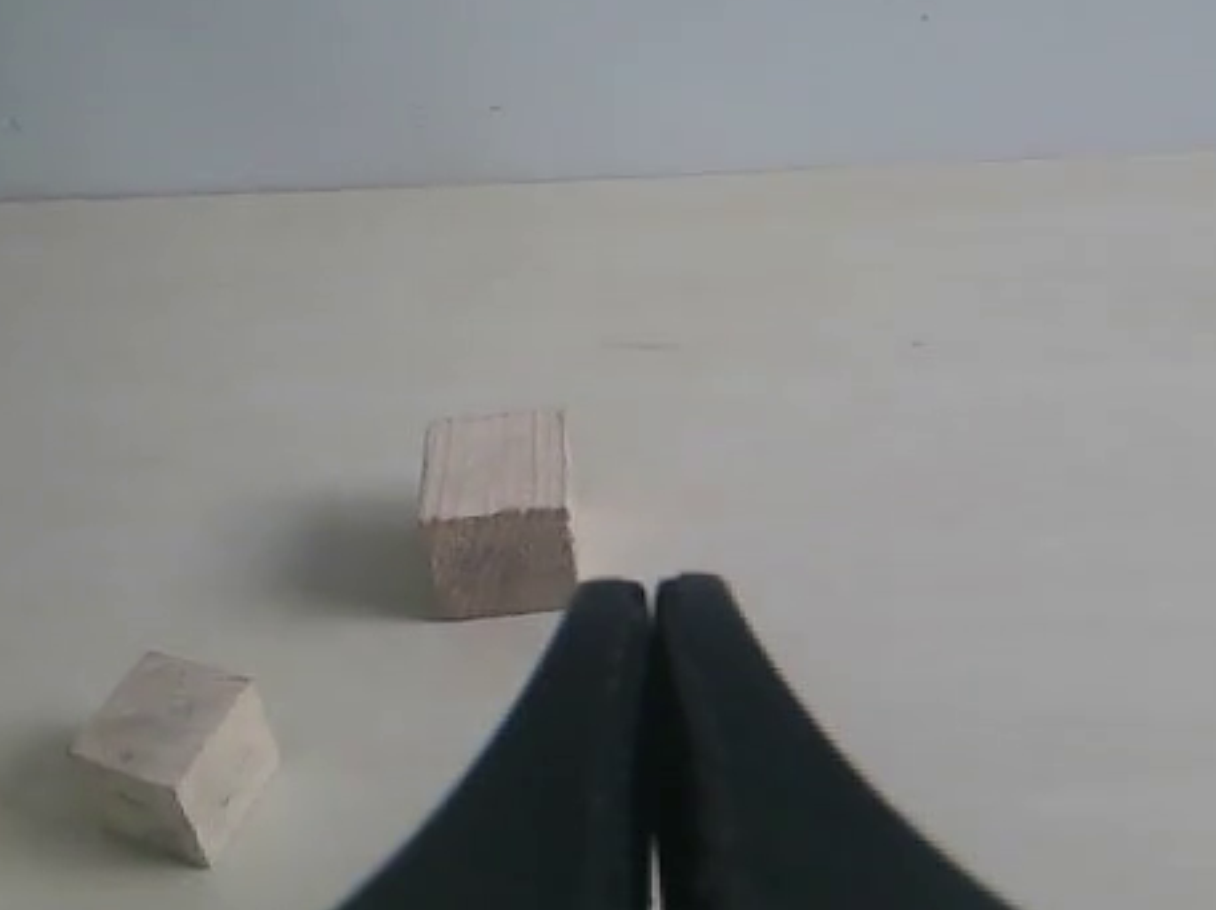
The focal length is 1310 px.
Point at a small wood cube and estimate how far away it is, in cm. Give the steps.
Location: (174, 754)
Endpoints: (121, 835), (231, 674)
Size in the image = √((231 - 121)² + (835 - 674)²) = 195 px
Real size ≈ 5.6 cm
Distance from the camera = focal length × real size / size in the image = 1310 × 5.6 / 195 = 37.6 cm
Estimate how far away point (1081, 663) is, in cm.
42.1
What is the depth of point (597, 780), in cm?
8.3
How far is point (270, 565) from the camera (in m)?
0.482
